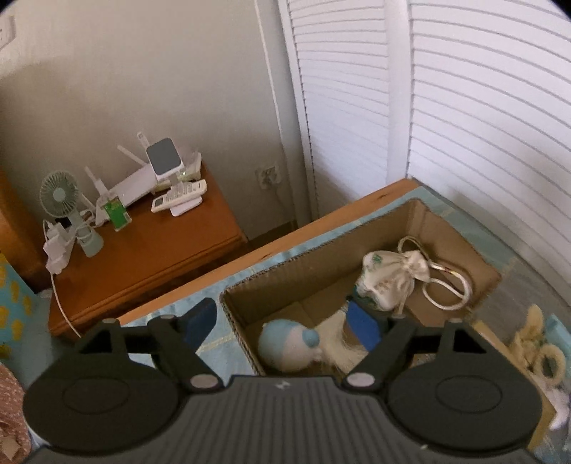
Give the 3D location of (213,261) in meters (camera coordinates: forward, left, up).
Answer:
(0.459, 0.122, -0.039)

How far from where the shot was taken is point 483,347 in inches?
2.55

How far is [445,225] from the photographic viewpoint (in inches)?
9.26

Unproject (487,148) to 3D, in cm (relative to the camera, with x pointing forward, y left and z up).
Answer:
(26.0, -27.2, 12.1)

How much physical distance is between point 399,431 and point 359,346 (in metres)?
0.20

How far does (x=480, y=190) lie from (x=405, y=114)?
17.0 centimetres

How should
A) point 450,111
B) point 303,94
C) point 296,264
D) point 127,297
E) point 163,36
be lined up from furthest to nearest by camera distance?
point 303,94 → point 163,36 → point 127,297 → point 450,111 → point 296,264

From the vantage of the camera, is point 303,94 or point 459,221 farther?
point 303,94

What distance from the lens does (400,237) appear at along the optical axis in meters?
0.29

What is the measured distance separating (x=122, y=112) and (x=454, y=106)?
75.1cm

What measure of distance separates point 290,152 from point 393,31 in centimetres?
61.6

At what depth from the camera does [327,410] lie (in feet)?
0.16

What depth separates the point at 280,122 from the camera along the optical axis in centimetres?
80.1

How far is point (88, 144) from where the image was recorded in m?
0.56

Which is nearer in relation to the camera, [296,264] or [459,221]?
[296,264]

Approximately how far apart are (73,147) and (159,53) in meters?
0.35

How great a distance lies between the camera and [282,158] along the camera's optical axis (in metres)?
0.91

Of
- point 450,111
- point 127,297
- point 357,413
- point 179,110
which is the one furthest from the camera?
point 179,110

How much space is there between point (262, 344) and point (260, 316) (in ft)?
0.18

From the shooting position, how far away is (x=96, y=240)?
1.656 ft

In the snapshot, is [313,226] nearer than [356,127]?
Yes

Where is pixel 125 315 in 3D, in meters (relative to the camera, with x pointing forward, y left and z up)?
(0.306, 0.215, -0.103)

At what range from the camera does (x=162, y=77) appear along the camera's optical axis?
565 millimetres
